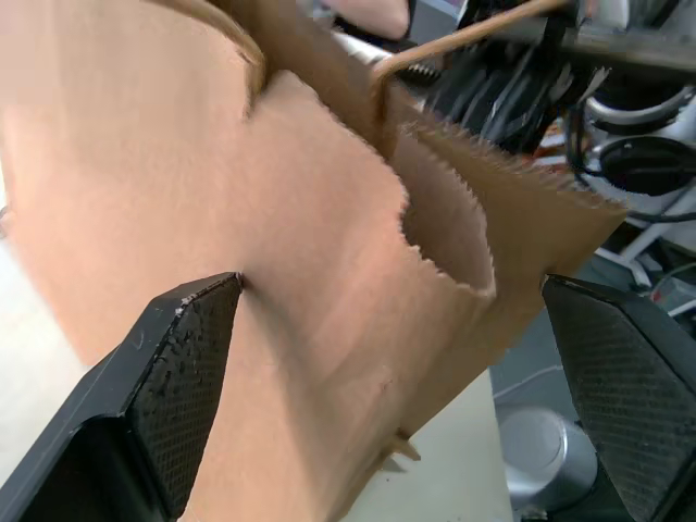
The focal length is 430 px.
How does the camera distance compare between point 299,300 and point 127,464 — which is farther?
point 299,300

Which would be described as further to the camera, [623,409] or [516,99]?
[516,99]

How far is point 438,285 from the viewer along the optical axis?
6.8cm

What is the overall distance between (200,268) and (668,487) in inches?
3.99

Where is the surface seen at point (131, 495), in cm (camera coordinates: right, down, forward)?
(-3.0, 3.3, 6.0)

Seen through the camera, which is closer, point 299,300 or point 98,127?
point 299,300

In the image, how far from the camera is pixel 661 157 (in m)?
0.274

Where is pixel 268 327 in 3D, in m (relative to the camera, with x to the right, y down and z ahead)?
(-0.018, 0.016, 0.100)

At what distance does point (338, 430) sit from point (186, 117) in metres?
0.080

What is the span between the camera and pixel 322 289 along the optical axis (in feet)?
0.290

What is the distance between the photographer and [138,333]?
0.220ft

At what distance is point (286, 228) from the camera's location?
0.300 feet

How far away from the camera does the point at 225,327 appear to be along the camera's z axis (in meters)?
0.084

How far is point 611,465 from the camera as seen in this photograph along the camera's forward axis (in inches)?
2.88

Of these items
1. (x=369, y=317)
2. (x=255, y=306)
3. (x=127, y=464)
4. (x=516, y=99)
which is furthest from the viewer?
(x=516, y=99)

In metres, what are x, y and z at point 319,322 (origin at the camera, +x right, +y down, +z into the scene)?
(-0.006, 0.013, 0.090)

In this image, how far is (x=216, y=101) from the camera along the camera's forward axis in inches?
3.69

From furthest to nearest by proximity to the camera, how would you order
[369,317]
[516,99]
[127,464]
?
[516,99], [369,317], [127,464]

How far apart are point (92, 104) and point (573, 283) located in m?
0.130

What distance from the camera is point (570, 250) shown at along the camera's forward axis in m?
0.093

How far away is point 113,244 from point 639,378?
13.6 centimetres

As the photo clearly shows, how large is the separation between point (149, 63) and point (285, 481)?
109mm

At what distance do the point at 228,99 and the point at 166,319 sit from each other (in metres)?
0.049
